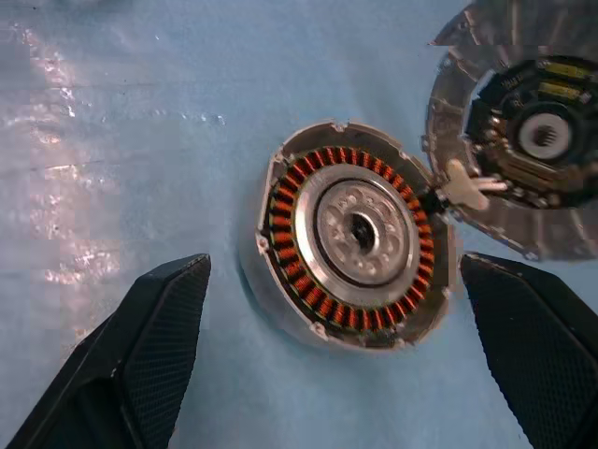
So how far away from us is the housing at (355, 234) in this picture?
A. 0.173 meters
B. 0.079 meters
A.
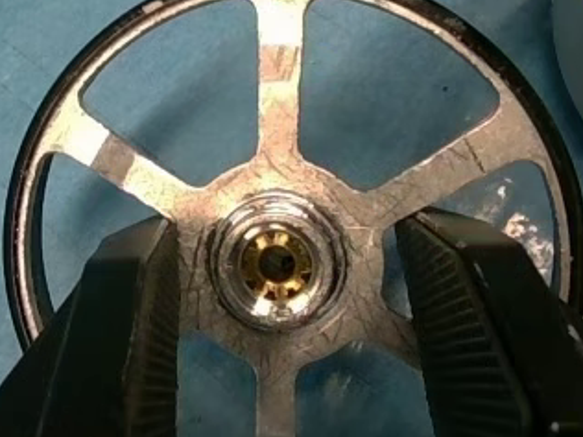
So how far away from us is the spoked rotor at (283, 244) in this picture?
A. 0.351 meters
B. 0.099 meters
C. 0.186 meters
B.
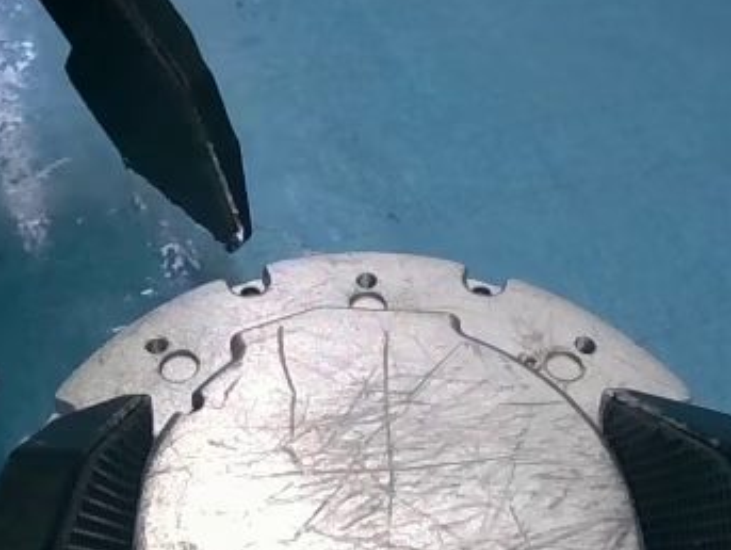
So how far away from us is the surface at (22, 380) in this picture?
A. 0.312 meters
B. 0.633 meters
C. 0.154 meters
C.
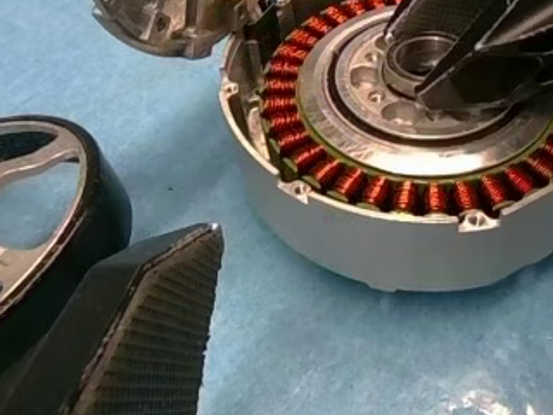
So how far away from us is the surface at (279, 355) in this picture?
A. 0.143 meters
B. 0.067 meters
A.
